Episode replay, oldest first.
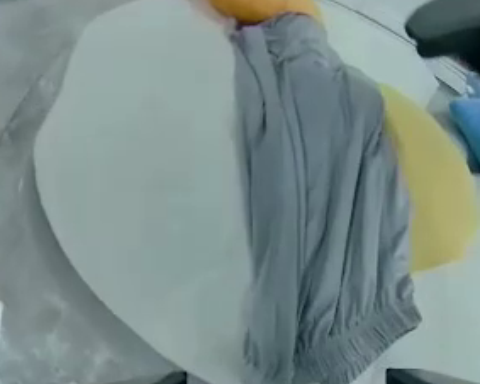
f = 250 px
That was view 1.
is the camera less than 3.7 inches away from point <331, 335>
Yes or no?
No
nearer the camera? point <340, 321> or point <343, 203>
Point <340, 321>
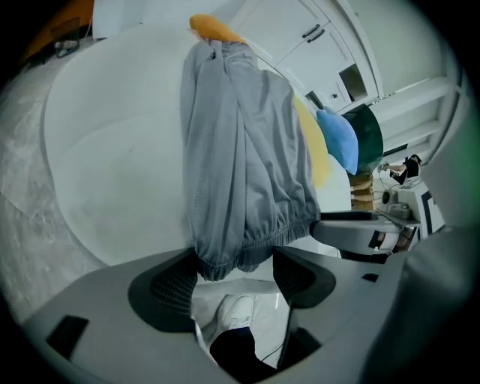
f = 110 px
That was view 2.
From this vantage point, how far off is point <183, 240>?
3.2 inches
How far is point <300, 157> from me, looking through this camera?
5.1 inches
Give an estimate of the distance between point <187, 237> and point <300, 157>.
6.0 inches
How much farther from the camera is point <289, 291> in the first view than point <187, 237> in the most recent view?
4.3 inches
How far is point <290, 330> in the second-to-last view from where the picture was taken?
7.1 inches
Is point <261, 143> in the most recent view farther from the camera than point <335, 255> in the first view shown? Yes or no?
No
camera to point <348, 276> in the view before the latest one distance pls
8.3 inches
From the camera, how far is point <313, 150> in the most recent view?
8.2 inches
